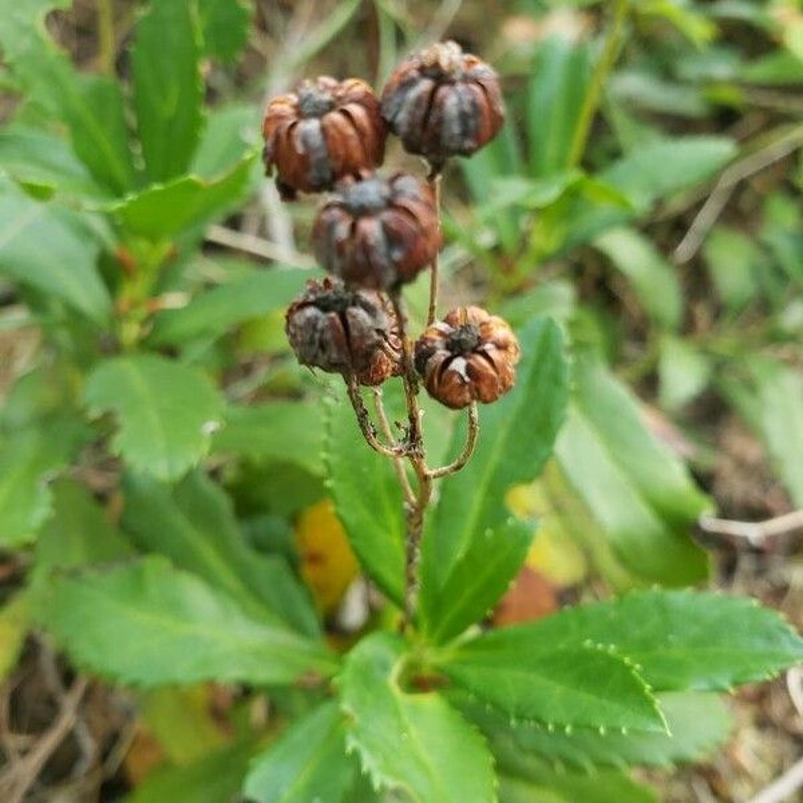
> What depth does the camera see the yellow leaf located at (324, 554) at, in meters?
0.164
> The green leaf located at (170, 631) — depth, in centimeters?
13.4
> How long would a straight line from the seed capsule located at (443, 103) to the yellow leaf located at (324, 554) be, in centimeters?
7.4
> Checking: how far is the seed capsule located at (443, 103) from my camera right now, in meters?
0.098
